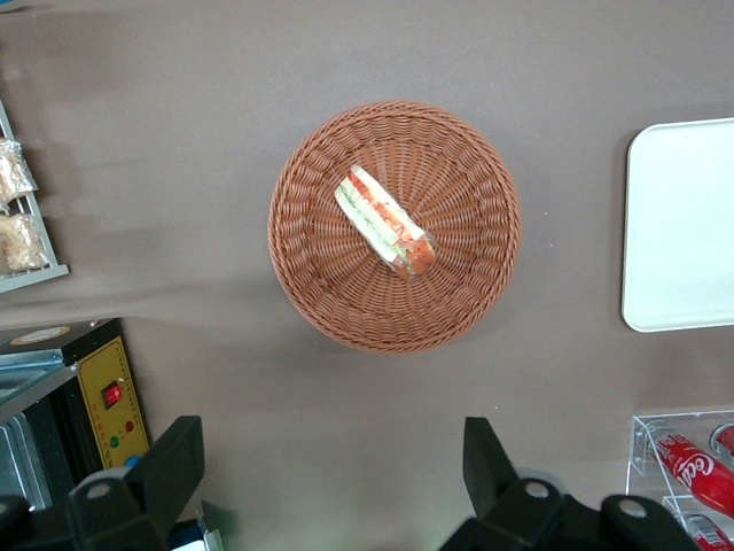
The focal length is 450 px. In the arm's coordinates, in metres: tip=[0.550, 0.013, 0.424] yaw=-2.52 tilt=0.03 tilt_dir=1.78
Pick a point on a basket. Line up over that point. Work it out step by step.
Basket: at (442, 171)
Spot straight below the gripper: (361, 262)
Error right in the image ≈ 0.099 m
Error up in the image ≈ 0.111 m
Image right, in the arm's axes = (cos(yaw), sin(yaw)) = (cos(-2.52), sin(-2.52)) = (-0.813, -0.582)
Image up, in the arm's axes = (-sin(yaw), cos(yaw)) = (0.582, -0.813)
Move = error right × image right + error up × image up = 0.099 × (-0.813, -0.582) + 0.111 × (0.582, -0.813) = (-0.016, -0.148) m
Target = tip + move = (0.550, 0.013) + (-0.016, -0.148) = (0.534, -0.135) m
Length of the move = √((-0.016)² + (-0.148)²) = 0.149 m
Lined up before moving (within 0.02 m)? 0.149 ≥ 0.02, so no
